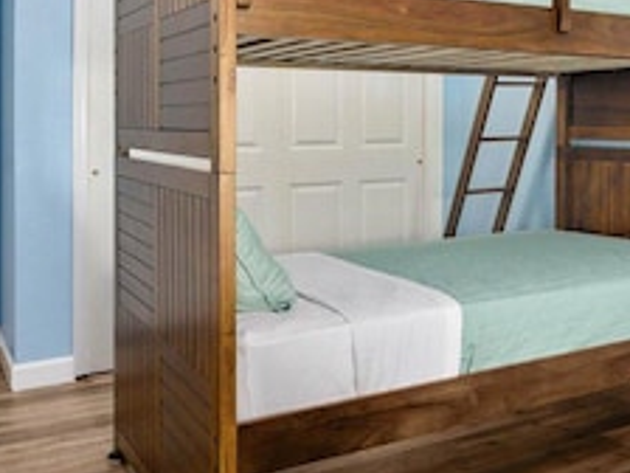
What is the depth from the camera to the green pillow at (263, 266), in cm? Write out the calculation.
Edge pixels: (244, 210), (247, 313)
Actual span across the line of sight ≈ 26.5 cm
Apparent span = sqrt((247 - 244)^2 + (313 - 210)^2) = 103 px
Focal length ≈ 870 px
Depth = focal length * actual span / apparent span = 870 * 26.5 / 103 = 223.8 cm
